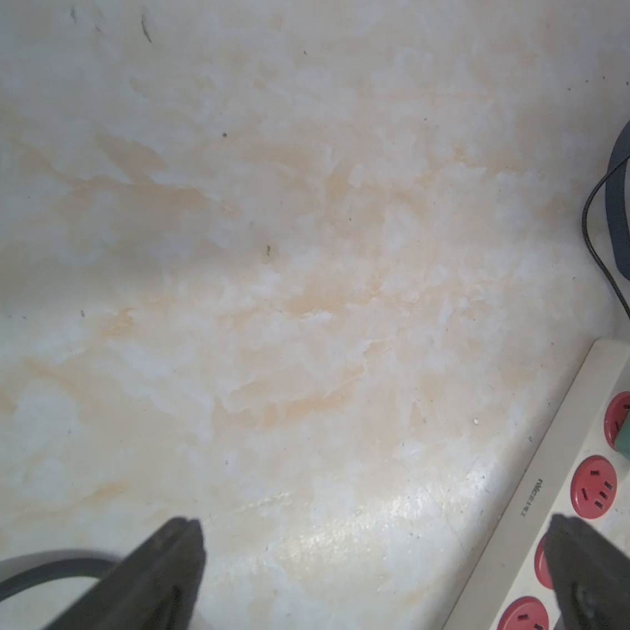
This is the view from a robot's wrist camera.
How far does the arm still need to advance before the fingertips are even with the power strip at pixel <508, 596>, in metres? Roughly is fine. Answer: about 0.06 metres
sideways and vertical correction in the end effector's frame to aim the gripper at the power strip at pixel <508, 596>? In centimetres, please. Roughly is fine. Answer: right by 8 centimetres and down by 14 centimetres
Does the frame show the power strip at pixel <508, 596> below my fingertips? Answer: yes
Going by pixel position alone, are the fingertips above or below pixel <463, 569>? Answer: above
